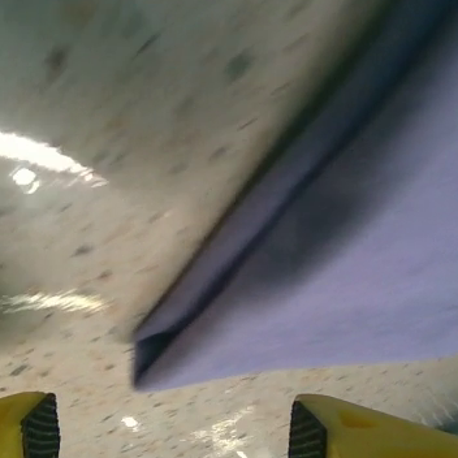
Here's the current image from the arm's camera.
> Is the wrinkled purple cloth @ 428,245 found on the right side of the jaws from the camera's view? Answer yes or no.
Yes
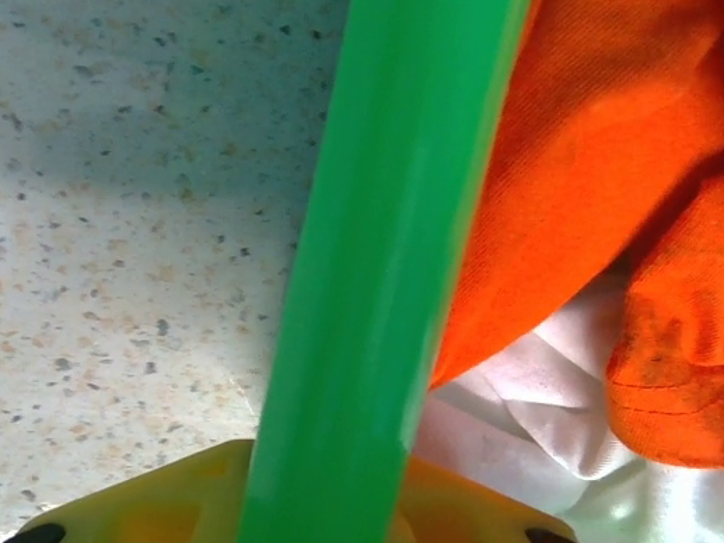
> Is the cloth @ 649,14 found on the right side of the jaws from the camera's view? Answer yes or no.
Yes
